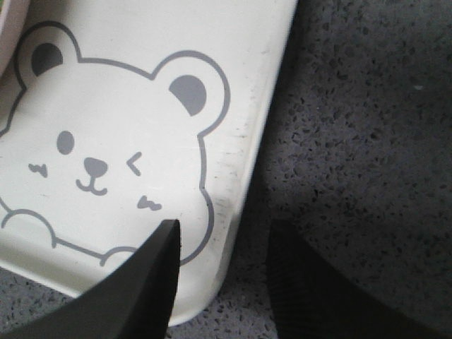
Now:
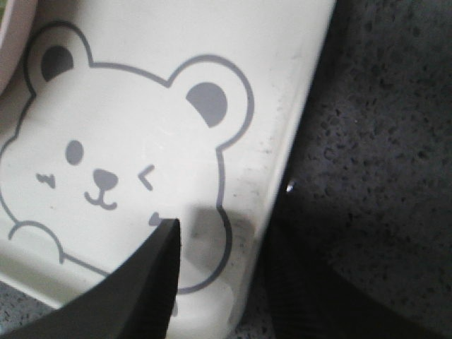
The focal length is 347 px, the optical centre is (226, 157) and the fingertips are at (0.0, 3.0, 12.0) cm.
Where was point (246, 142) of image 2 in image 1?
[224, 128]
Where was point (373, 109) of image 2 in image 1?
[332, 97]
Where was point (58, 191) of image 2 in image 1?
[50, 180]
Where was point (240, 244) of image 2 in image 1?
[221, 221]
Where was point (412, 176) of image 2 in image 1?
[366, 155]
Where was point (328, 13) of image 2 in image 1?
[291, 15]
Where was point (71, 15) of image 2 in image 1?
[60, 15]
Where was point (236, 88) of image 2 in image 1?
[214, 80]
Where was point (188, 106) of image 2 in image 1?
[171, 97]
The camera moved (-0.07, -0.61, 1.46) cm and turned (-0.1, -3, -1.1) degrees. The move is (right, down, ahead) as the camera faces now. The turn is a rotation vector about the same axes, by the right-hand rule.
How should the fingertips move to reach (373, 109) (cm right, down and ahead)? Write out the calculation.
Same point in image 1: (332, 97)
Lens distortion: small
Without the rotation = (332, 97) rotated by (0.1, 3, 1.1) degrees = (353, 98)
Parallax in x = 353 - 373 = -20 px
Pixels from centre = 353 - 226 = 127 px
Depth = (focal length * move right - pixels from centre * move ahead) / parallax = (347 * (-0.07) - 127 * 1.46) / (-20) = (-24.29 - 185.42) / (-20) = -209.71 / (-20) = 10.5 cm
Right of the camera = (x - centre x) * depth / focal length = (373 - 226) * 10.5 / 347 = 4.4 cm
Down from the camera = (y - centre y) * depth / focal length = (109 - 157) * 10.5 / 347 = -1.5 cm
From the fingertips = (right, down, depth) - fingertips = (4.4, -1.5, 10.5) - (0.0, 3.0, 12.0) = (4.4, -4.5, -1.5) cm
Between the fingers? no
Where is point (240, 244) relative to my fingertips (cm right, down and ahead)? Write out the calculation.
Same point in image 1: (221, 221)
Lens distortion: small
Without the rotation = (221, 221) rotated by (0.1, 3, 1.1) degrees = (238, 220)
Parallax in y = 220 - 244 = -24 px
Pixels from centre = 220 - 157 = 63 px
Depth = (focal length * move down - pixels from centre * move ahead) / parallax = (347 * (-0.61) - 63 * 1.46) / (-24) = (-211.67 - 91.98) / (-24) = -303.65 / (-24) = 12.7 cm
Right of the camera = (x - centre x) * depth / focal length = (240 - 226) * 12.7 / 347 = 0.5 cm
Down from the camera = (y - centre y) * depth / focal length = (244 - 157) * 12.7 / 347 = 3.2 cm
From the fingertips = (right, down, depth) - fingertips = (0.5, 3.2, 12.7) - (0.0, 3.0, 12.0) = (0.5, 0.2, 0.7) cm
Between the fingers? maybe
